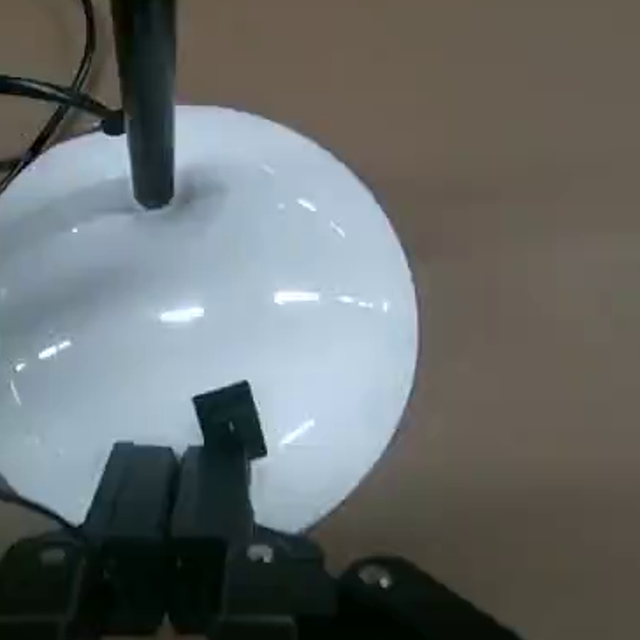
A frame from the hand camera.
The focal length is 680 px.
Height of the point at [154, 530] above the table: 0.088 metres
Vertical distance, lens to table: 0.209 metres
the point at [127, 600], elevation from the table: 0.083 metres
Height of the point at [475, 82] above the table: 0.000 metres
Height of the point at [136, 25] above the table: 0.113 metres
